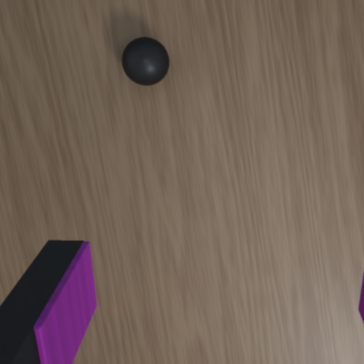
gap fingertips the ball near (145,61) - 27cm
